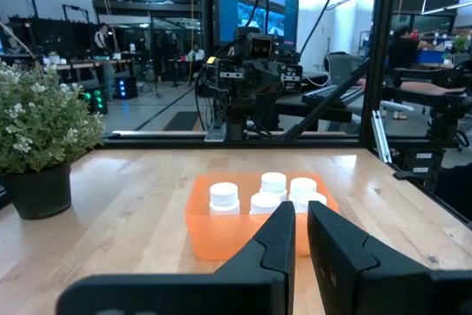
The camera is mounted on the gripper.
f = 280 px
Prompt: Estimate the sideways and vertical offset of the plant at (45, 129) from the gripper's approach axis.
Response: Move the gripper 29.5 cm to the left and 2.8 cm down.

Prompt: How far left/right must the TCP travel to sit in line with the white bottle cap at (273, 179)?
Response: About 1.0 cm to the left, I think.

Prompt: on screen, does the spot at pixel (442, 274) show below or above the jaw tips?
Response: The spot at pixel (442, 274) appears below the jaw tips in the image.

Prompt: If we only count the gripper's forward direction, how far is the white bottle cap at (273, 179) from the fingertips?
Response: About 26.4 cm along the axis.

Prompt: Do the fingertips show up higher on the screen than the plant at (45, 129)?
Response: No.

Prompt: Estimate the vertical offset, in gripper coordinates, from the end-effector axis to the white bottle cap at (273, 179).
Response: Move 10.3 cm down.

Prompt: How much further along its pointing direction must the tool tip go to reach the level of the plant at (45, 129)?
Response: It's 24.5 cm.

